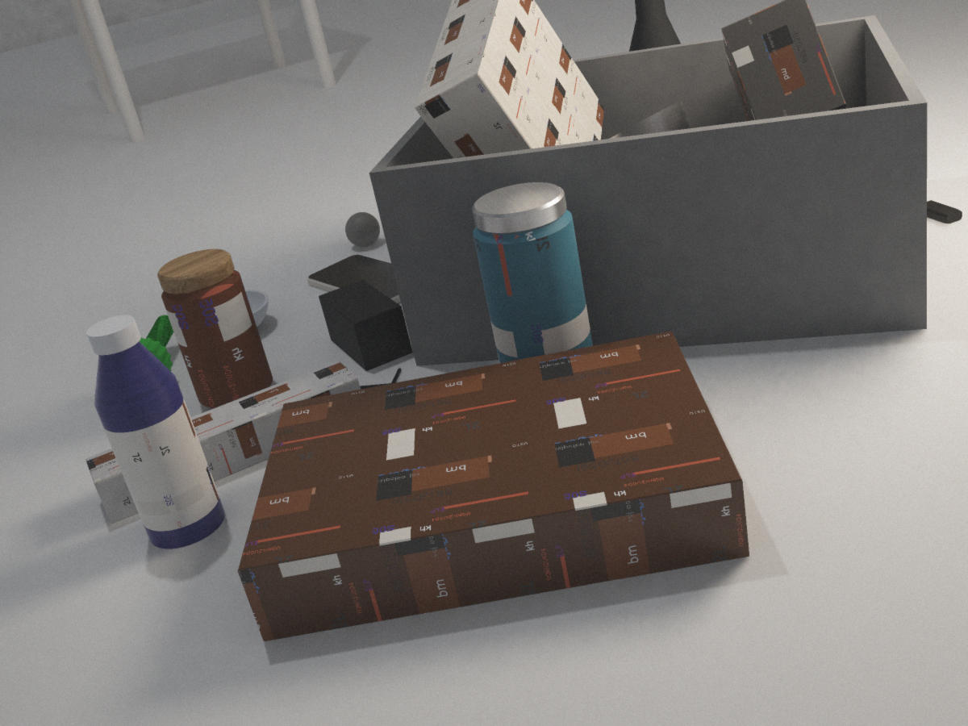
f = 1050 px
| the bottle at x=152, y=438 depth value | 669 millimetres |
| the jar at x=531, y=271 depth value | 725 millimetres |
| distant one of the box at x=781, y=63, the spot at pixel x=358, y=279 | the spot at pixel x=358, y=279 |
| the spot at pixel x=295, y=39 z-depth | 2700 millimetres |
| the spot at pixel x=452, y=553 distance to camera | 579 millimetres |
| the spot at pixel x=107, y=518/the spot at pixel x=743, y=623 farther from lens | the spot at pixel x=107, y=518 |
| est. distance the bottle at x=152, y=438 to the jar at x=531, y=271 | 274 millimetres |
